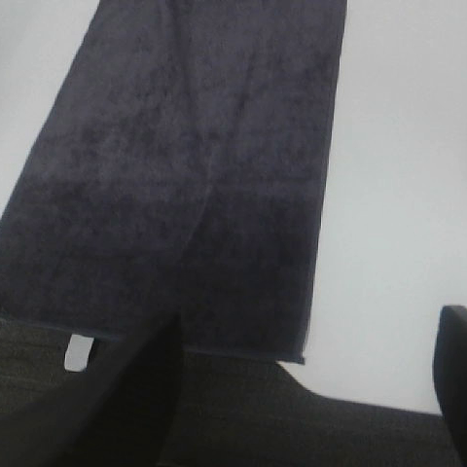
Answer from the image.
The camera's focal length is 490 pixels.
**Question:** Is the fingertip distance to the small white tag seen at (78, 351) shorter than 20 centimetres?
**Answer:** no

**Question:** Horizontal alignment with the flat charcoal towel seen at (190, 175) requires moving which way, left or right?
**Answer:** I'd say left.

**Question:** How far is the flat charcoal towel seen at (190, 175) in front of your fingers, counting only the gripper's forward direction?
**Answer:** About 34.0 centimetres.

